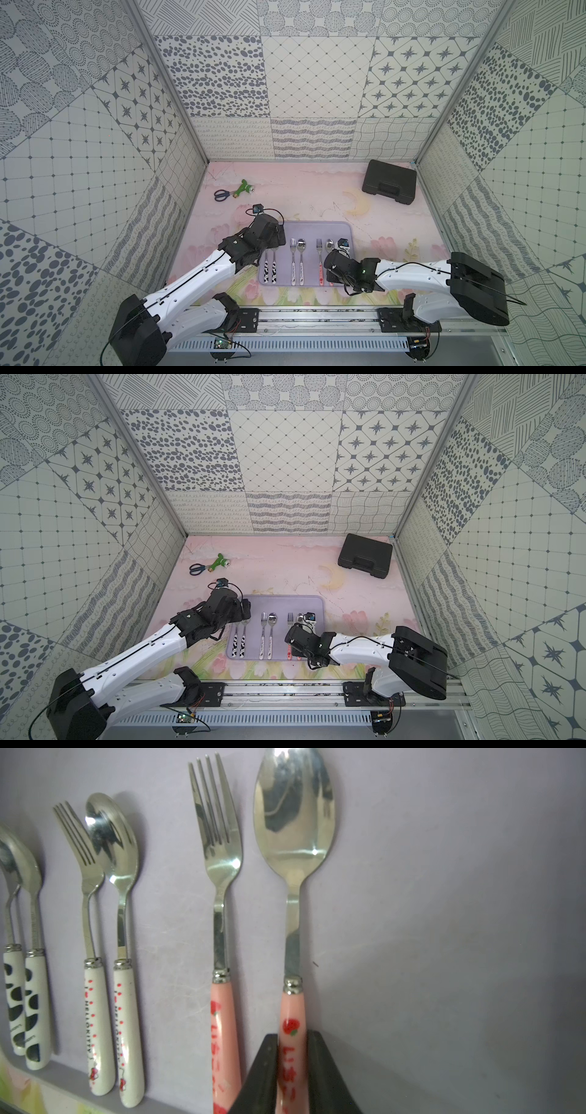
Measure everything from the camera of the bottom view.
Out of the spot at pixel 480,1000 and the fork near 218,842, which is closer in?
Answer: spot at pixel 480,1000
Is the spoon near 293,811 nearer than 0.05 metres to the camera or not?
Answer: No.
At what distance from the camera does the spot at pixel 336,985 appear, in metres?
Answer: 0.092
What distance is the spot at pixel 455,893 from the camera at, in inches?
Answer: 3.0
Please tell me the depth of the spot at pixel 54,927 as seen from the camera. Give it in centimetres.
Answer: 15.9
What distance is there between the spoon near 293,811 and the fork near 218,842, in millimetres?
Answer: 43
